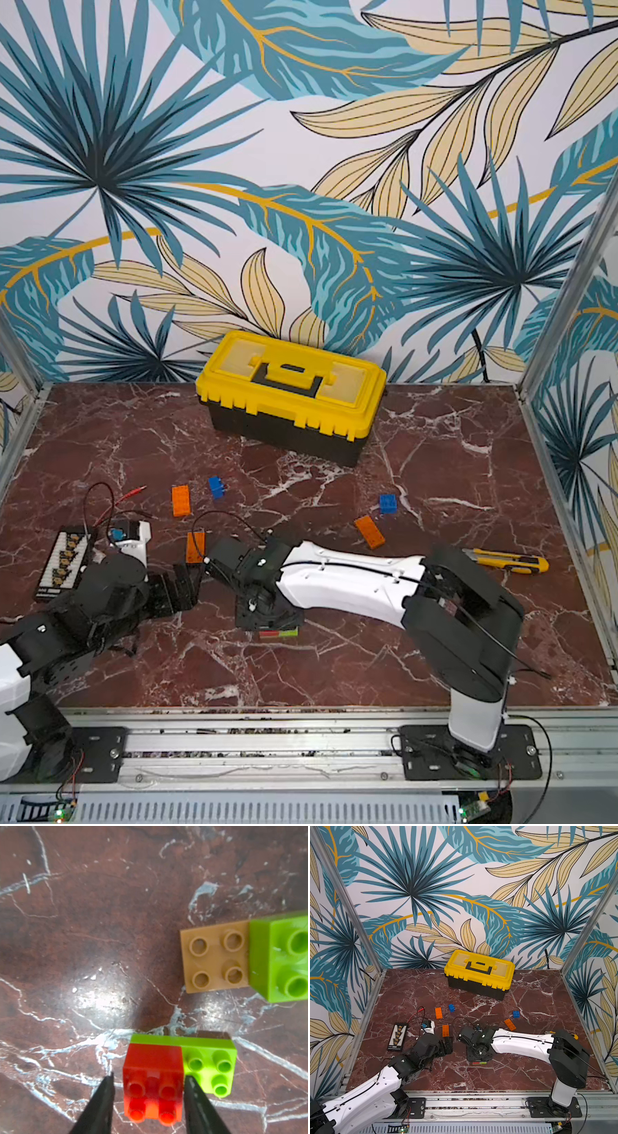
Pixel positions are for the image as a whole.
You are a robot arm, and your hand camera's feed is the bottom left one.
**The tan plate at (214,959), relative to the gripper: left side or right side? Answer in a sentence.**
To reach the tan plate at (214,959), the hand has to go right.

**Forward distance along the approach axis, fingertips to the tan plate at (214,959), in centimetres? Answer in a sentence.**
Along the tool axis, the tan plate at (214,959) sits beyond the tool tip by 2.6 cm.

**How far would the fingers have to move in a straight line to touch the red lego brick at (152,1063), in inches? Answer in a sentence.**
The distance separating the red lego brick at (152,1063) from the fingertips is 0.4 in.

